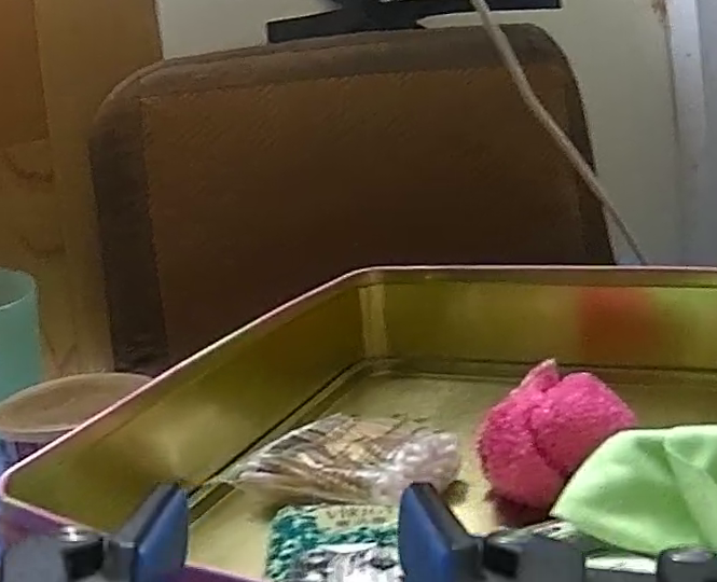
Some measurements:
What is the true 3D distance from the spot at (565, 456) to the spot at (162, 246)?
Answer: 33.8cm or so.
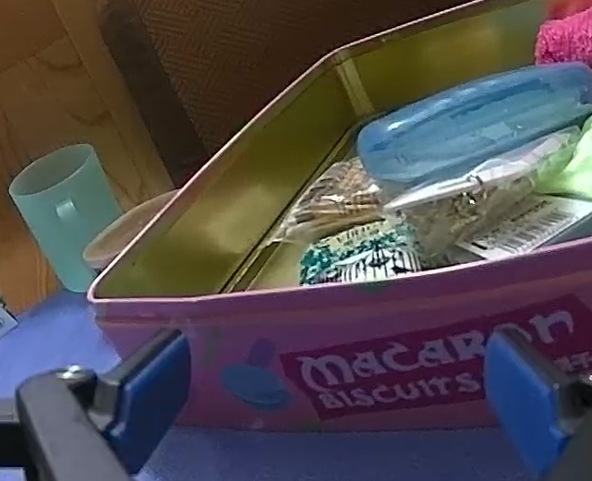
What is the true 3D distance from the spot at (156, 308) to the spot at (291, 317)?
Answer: 5.9cm or so.
